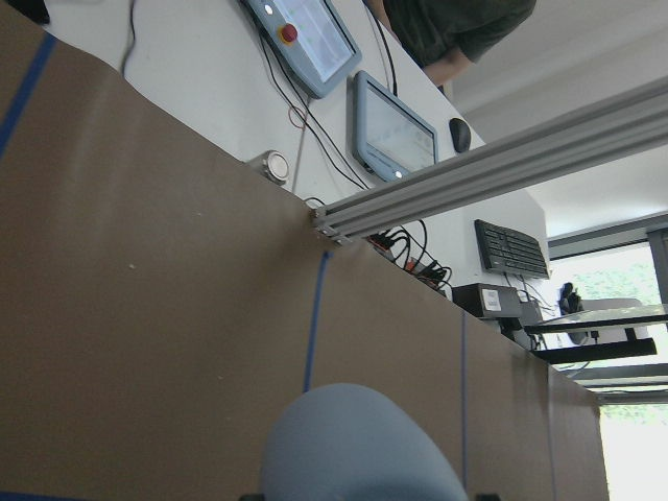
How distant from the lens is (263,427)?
0.564m

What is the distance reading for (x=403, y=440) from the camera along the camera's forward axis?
6.97 inches

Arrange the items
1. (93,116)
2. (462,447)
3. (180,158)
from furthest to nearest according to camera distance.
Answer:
(462,447)
(180,158)
(93,116)

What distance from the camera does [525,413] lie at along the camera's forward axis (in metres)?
1.088

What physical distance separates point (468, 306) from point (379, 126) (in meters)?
0.471

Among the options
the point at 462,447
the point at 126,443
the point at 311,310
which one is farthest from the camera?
the point at 462,447

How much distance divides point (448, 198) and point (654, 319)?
652mm

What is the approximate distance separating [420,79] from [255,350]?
0.980 meters

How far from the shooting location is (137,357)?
47.4 cm

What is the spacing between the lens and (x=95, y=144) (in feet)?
1.604

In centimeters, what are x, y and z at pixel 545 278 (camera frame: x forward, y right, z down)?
(160.4, 70.0, 8.4)

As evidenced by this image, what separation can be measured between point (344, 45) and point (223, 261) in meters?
0.619

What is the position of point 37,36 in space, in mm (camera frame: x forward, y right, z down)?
(469, -289, -211)

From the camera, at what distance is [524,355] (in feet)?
3.785

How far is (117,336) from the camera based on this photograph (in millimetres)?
464

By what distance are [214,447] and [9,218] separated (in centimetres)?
29.7

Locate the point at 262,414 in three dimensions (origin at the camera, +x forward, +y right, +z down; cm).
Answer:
(56.7, -8.4, 19.0)

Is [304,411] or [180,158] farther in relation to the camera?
[180,158]

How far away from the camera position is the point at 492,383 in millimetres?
1005

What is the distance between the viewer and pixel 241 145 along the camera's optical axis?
28.77 inches

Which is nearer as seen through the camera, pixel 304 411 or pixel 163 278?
pixel 304 411

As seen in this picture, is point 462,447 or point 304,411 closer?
point 304,411

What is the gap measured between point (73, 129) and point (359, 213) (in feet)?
1.126
